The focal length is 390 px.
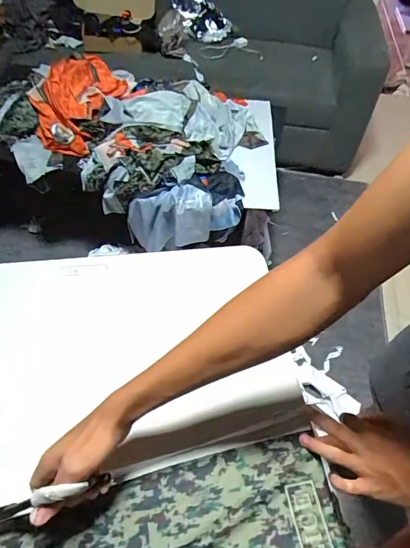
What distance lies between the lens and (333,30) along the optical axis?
1.971m

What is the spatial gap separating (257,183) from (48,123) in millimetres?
696

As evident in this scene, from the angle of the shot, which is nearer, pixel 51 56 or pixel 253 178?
pixel 253 178

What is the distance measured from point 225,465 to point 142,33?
1821mm

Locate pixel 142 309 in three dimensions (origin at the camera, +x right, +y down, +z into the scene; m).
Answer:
(-0.109, 0.062, 0.685)

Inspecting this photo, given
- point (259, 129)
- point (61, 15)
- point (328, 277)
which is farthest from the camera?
point (61, 15)

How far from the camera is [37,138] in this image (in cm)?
128.0

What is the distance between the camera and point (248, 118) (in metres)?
1.437

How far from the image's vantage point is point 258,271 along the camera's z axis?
0.687 metres

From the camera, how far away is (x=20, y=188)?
1.468m

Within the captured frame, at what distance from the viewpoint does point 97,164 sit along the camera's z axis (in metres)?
1.218

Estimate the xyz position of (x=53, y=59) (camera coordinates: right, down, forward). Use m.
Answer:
(-0.681, -0.960, 1.761)

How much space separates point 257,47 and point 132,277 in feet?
5.553

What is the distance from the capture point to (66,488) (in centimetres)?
36.1

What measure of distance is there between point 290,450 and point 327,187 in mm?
1693

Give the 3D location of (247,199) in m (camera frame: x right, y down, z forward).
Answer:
(0.128, -0.225, 1.188)

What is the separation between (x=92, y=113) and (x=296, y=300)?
45.18 inches

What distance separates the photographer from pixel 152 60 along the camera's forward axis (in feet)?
6.072

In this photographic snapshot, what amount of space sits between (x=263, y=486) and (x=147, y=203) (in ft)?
2.919

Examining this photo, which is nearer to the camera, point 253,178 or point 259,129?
point 253,178

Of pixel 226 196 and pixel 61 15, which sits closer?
pixel 226 196

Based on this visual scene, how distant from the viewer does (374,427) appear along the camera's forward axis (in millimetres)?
480

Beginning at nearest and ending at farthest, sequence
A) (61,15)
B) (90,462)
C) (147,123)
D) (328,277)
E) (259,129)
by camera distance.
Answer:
(328,277) < (90,462) < (147,123) < (259,129) < (61,15)
